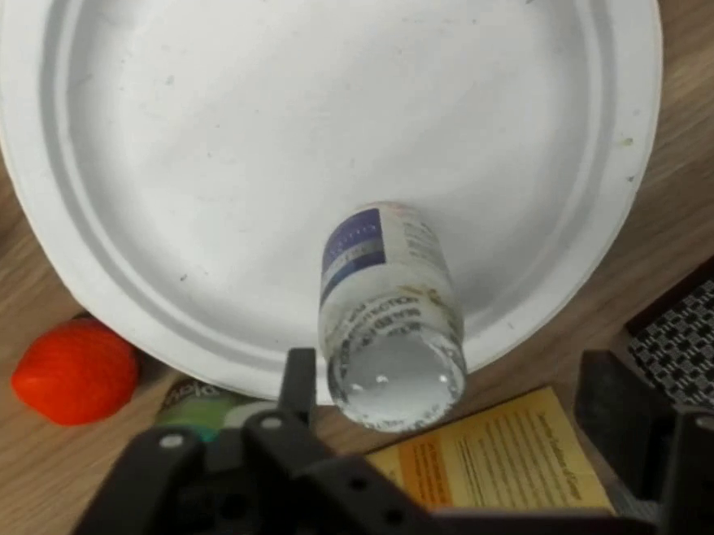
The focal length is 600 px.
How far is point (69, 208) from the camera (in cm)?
20.9
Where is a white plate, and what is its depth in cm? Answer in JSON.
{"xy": [211, 119], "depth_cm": 21.2}
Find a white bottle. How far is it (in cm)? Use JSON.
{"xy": [389, 309], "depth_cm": 16.5}
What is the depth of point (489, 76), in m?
0.20
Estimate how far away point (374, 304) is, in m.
0.17
